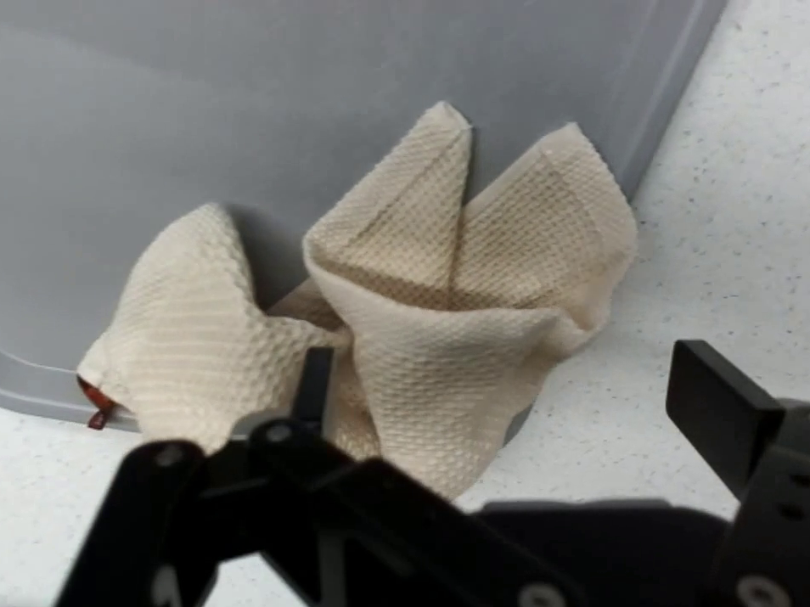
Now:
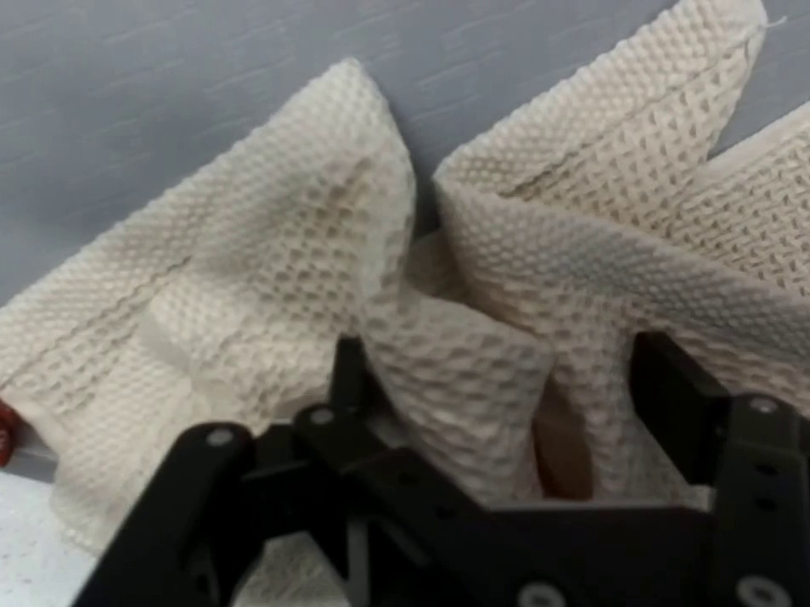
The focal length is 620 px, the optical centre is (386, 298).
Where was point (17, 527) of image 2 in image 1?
hidden
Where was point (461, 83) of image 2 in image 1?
[315, 186]
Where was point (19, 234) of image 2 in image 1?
[110, 302]
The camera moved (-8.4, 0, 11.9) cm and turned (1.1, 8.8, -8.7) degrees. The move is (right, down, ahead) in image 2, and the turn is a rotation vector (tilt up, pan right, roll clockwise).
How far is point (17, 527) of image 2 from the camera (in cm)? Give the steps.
Match in image 1: hidden, so can't triangulate
Depth by eye ≈ 21.0 cm
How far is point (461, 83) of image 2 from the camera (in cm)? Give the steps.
Match in image 1: (315, 186)
Lens distortion: small
With the camera's turn undone = (315, 186) rotated by (-1.1, -8.8, 8.7) degrees = (234, 178)
Shift in x = 234 - 461 = -227 px
Pixels from centre = 234 - 386 = -152 px
Depth = (focal length × move right - pixels from centre × move ahead) / shift = (620 × (-8.4) - (-152) × 11.9) / (-227) = (-5208 - (-1808.8)) / (-227) = -3399.2 / (-227) = 15.0 cm
